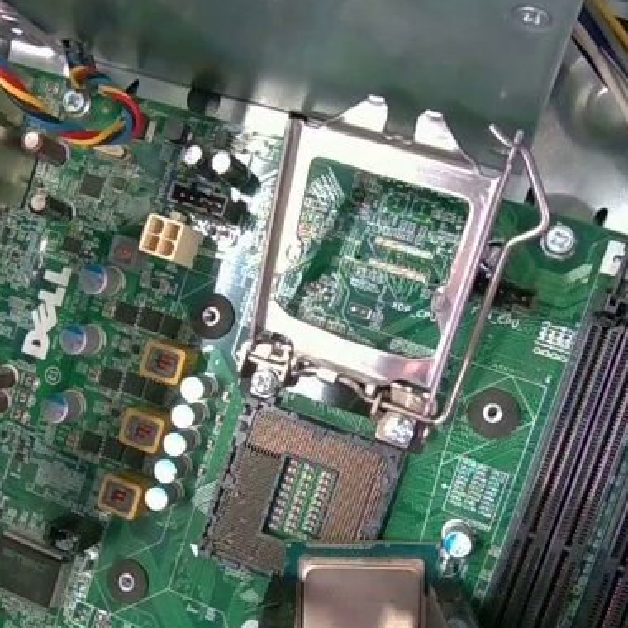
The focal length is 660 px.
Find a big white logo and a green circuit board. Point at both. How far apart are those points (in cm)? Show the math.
Big white logo: at (35, 346), depth ≈ 18.2 cm
Green circuit board: at (35, 470), depth ≈ 18.2 cm
Offset in the image plane ≈ 3.5 cm
Depth offset = 18.2 − 18.2 = 0.0 cm
Total distance = √(offset in the image plane² + depth offset²) = √(3.5² + 0.0²) = 3.5 cm
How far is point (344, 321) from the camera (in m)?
0.166
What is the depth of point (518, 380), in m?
0.158
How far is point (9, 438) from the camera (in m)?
0.184
